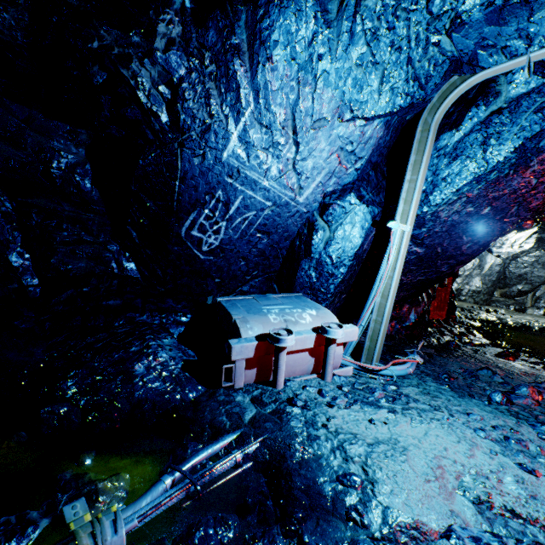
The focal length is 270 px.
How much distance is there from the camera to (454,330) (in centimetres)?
704

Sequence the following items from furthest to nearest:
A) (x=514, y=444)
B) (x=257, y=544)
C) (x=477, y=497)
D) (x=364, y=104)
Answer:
(x=364, y=104)
(x=514, y=444)
(x=477, y=497)
(x=257, y=544)

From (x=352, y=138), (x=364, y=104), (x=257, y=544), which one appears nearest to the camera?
(x=257, y=544)

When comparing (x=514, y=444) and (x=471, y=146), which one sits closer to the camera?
(x=514, y=444)

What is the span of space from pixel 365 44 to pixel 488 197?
2.40 metres

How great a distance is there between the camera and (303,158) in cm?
344

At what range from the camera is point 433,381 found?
3572 millimetres

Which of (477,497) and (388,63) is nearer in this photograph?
(477,497)

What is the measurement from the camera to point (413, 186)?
344 centimetres

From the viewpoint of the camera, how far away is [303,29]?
258 centimetres

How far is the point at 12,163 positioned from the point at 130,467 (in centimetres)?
358

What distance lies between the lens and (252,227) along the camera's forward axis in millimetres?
3861

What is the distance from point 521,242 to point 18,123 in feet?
51.9

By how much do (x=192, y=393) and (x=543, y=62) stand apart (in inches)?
189

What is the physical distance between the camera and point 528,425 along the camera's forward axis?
2.74m

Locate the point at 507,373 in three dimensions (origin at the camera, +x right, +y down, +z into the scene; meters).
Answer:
(3.80, 1.63, 4.41)

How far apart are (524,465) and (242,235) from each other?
359cm

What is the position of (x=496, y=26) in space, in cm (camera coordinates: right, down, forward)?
(209, -230, 255)

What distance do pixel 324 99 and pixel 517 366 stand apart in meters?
5.51

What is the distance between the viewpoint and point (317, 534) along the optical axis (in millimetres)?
1470

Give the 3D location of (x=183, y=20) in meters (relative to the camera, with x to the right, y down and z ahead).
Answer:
(-0.80, -2.27, 2.46)

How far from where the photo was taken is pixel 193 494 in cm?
167

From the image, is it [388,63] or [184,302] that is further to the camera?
[184,302]
